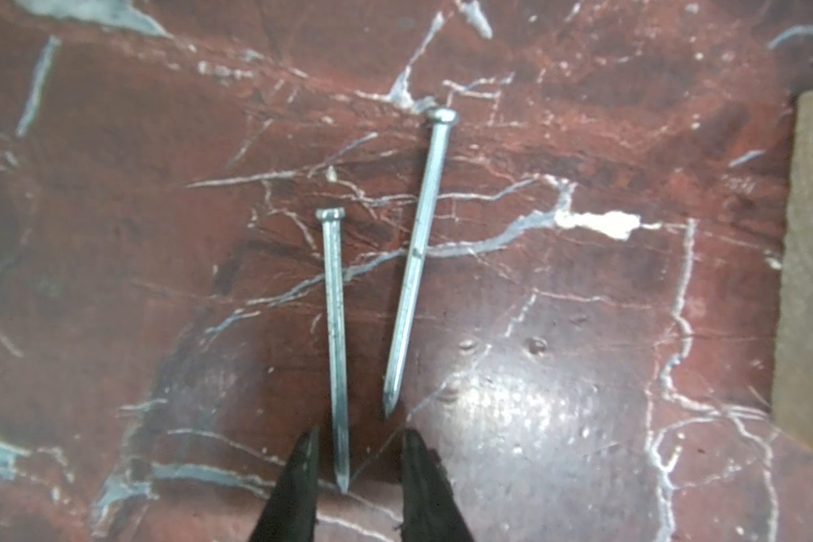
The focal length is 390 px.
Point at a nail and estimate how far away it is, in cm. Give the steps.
Position in the image: (445, 117)
Edge pixels: (384, 411), (444, 108)
Size in the image = sqrt((444 - 384)^2 + (411 - 108)^2) = 309 px
Physical size: about 6.9 cm
Depth = focal length * physical size / size in the image = 390 * 6.9 / 309 = 8.7 cm
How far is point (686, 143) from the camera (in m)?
0.09
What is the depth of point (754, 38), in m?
0.09
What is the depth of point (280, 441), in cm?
9.8
